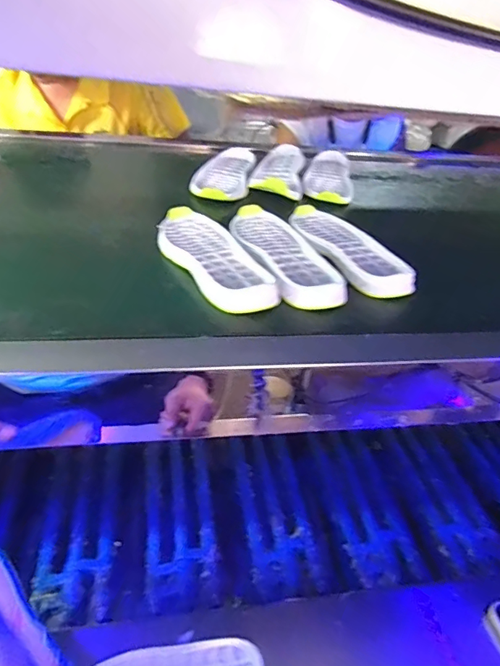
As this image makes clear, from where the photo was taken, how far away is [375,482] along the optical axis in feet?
2.632

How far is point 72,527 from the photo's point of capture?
2.239 ft

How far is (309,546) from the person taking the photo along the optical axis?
69.3 cm

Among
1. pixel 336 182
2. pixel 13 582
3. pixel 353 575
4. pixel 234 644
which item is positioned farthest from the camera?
pixel 336 182

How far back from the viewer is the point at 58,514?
2.282ft

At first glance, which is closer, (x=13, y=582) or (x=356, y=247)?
(x=13, y=582)

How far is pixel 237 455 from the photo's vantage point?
2.651 feet

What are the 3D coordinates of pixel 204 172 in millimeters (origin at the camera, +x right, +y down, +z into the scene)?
(-78, -272, 811)

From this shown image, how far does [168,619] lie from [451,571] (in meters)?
0.402

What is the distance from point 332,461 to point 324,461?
0.070ft

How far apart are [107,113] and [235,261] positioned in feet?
3.541

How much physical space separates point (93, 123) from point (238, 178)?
2.654 feet

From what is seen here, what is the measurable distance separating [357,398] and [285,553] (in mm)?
306

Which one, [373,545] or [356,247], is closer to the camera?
[356,247]

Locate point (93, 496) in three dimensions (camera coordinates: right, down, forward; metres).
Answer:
(-0.239, 0.249, 0.729)

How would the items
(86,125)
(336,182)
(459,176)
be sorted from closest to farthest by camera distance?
(336,182) < (459,176) < (86,125)

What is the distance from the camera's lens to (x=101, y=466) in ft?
2.536

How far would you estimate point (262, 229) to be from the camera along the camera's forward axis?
63.8cm

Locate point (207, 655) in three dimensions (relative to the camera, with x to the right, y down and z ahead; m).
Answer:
(-0.046, 0.350, 0.518)

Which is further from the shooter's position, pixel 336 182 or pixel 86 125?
pixel 86 125

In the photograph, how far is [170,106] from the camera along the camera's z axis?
139.5 cm

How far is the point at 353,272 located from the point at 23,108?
1301 millimetres

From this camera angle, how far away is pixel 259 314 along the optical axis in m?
0.488
